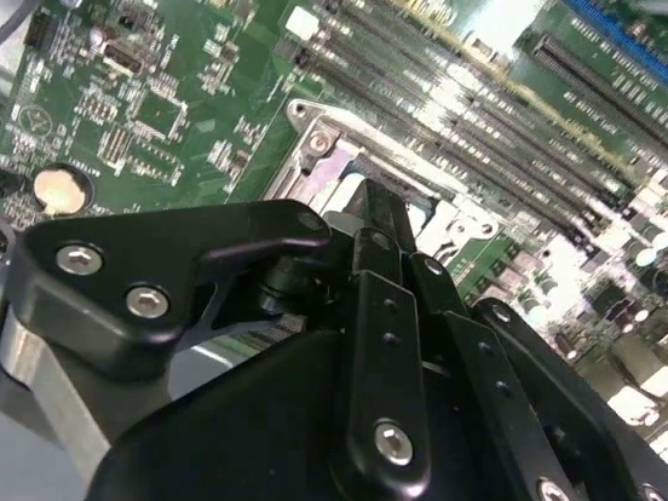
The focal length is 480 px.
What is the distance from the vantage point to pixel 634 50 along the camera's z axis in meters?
0.167

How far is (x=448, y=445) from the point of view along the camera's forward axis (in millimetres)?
76

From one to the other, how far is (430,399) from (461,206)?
0.430 feet

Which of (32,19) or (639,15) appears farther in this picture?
(32,19)

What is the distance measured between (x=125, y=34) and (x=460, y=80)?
0.401 ft

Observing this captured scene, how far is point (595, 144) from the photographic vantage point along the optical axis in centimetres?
19.0

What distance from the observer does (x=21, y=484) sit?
0.860ft

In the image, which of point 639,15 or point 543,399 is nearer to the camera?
point 543,399

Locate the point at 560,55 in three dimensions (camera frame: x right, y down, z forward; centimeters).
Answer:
(8.1, -7.0, 16.5)

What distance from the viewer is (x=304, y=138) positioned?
186 mm

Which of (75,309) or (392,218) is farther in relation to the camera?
(392,218)

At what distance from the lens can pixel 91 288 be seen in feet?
0.225

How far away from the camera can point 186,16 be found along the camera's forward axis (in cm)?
16.9

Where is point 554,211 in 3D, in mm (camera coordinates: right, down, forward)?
(95, -17, 203)

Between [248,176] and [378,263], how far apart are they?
103 millimetres

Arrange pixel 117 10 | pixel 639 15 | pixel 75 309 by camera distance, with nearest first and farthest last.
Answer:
1. pixel 75 309
2. pixel 639 15
3. pixel 117 10

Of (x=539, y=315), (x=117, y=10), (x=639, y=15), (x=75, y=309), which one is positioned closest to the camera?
(x=75, y=309)

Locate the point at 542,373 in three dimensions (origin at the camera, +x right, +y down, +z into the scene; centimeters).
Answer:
(4.5, 2.6, 10.2)

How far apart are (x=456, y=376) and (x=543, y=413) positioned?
1.00 inches

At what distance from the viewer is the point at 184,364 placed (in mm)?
222

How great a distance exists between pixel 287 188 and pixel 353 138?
0.033 m

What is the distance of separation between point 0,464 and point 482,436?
278 millimetres

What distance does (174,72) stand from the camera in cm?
17.8
